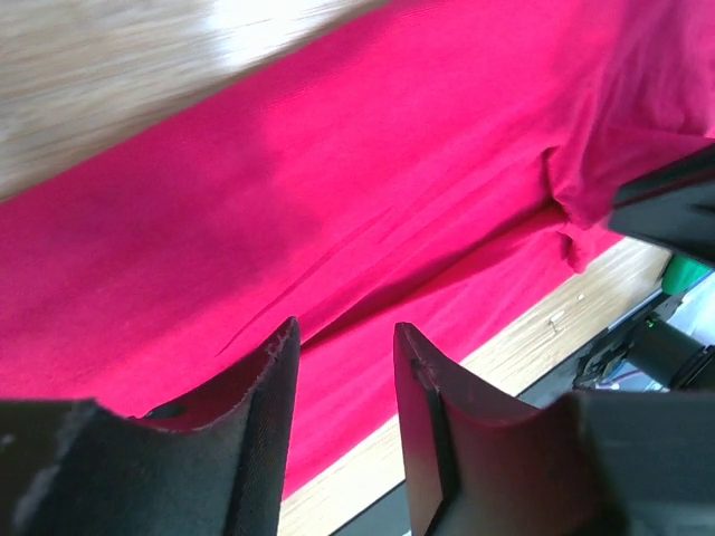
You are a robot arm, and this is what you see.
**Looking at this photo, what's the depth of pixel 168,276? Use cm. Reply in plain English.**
Pixel 168,276 lies at roughly 13.9 cm from the camera.

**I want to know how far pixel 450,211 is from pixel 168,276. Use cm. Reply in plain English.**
Measured point to point, pixel 450,211 and pixel 168,276 are 12.3 cm apart.

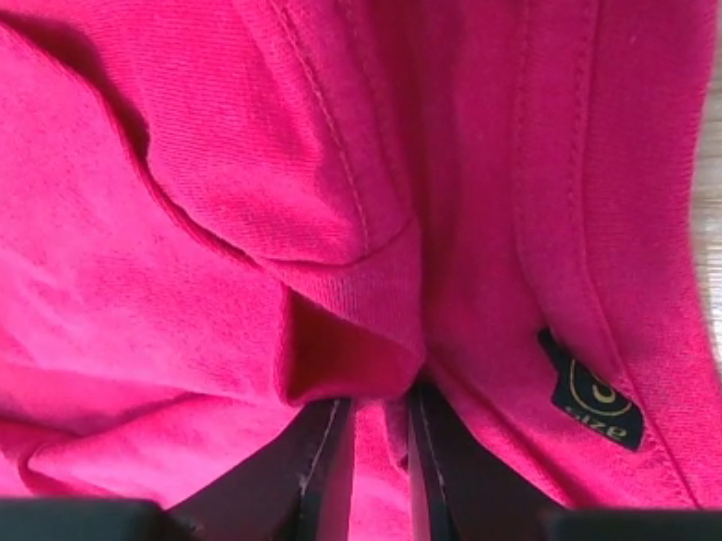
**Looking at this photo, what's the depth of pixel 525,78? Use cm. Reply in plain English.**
Pixel 525,78 lies at roughly 9.4 cm from the camera.

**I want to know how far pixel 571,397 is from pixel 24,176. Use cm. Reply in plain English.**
Measured point to point, pixel 571,397 and pixel 24,176 are 10.5 cm apart.

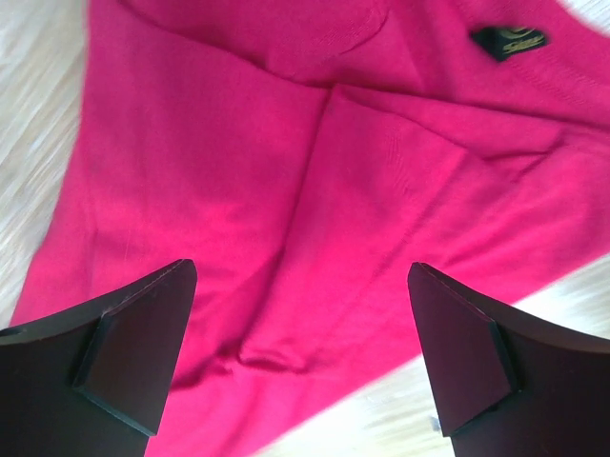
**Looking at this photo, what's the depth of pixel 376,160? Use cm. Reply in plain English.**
Pixel 376,160 lies at roughly 16.1 cm from the camera.

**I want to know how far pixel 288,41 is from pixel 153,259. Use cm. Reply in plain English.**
Measured point to point, pixel 288,41 and pixel 153,259 are 12.5 cm apart.

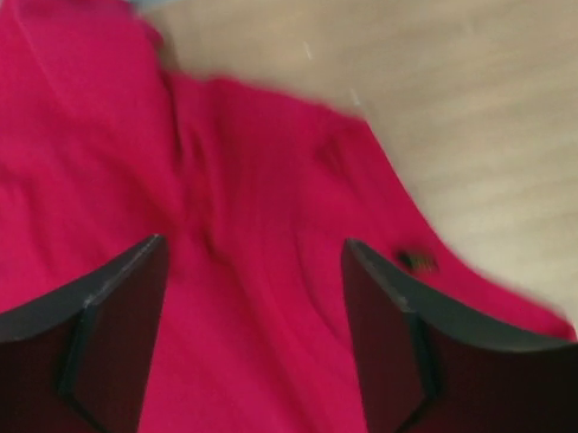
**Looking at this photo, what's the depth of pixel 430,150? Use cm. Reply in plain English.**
Pixel 430,150 lies at roughly 25.2 cm from the camera.

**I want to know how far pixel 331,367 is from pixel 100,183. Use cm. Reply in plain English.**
Measured point to point, pixel 331,367 and pixel 100,183 are 17.0 cm apart.

